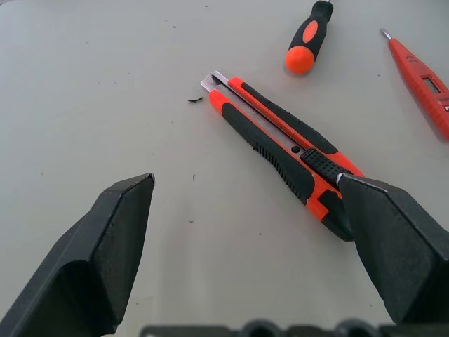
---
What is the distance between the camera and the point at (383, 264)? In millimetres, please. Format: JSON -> {"answer_mm": 75}
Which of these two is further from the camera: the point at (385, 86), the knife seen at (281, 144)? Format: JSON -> {"answer": "point at (385, 86)"}
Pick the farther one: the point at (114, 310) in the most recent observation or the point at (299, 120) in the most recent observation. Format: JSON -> {"answer": "point at (299, 120) in the most recent observation"}
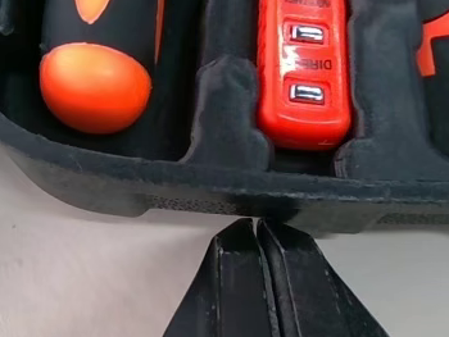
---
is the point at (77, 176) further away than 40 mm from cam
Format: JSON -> {"answer": true}
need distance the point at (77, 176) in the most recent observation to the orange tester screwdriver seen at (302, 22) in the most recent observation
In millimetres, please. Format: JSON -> {"answer_mm": 61}
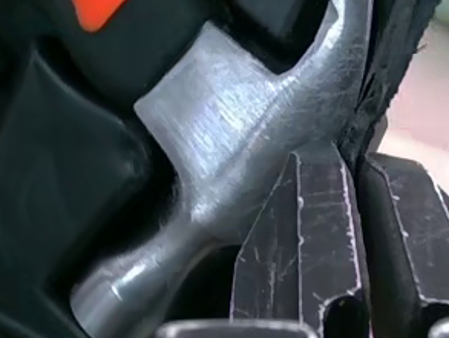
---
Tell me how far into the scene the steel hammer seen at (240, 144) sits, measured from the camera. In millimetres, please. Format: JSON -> {"answer_mm": 93}
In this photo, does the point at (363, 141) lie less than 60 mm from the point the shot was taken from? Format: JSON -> {"answer": false}
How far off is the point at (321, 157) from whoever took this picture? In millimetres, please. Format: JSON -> {"answer_mm": 84}
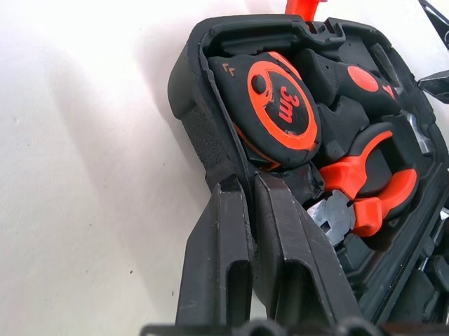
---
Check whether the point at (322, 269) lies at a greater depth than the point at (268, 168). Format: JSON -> {"answer": false}
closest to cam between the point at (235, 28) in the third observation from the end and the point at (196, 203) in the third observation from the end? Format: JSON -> {"answer": "point at (196, 203) in the third observation from the end"}
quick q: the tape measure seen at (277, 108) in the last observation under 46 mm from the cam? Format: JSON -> {"answer": false}
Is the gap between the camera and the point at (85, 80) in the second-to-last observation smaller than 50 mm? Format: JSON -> {"answer": false}
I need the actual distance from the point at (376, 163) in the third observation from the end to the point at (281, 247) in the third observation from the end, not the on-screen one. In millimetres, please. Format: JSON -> {"answer_mm": 27}
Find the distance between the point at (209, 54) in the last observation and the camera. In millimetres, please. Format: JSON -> {"answer_mm": 110}
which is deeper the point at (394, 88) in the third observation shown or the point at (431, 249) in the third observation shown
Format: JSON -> {"answer": "point at (394, 88) in the third observation shown"}
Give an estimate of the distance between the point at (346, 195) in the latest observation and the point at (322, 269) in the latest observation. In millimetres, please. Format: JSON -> {"answer_mm": 86}
